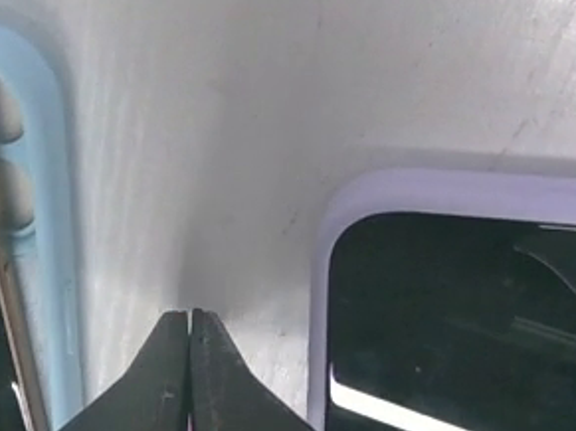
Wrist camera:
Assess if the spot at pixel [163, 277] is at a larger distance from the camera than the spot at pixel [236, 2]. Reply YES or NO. YES
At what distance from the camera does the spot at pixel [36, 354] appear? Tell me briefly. 15.7 cm from the camera.
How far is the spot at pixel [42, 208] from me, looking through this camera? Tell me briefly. I'd estimate 14.5 cm.
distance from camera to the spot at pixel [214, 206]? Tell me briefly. Its depth is about 14.2 cm.
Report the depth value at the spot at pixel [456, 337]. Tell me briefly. About 13.5 cm from the camera.
